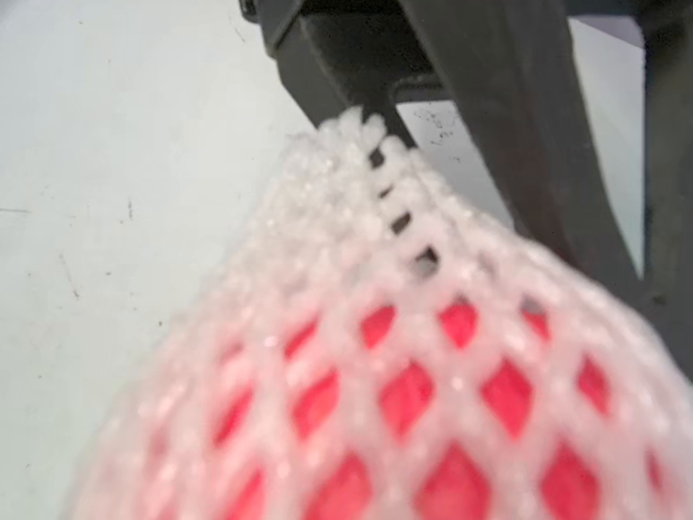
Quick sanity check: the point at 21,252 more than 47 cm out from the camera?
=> No
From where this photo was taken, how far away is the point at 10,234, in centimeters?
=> It's 20.6 cm away.
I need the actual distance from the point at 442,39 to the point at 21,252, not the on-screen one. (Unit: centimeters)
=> Straight line: 17.4 cm.
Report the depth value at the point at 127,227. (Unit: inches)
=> About 8.7 in from the camera.
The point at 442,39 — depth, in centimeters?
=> 7.3 cm, roughly.
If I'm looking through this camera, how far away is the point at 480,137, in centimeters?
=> It's about 7.7 cm away.
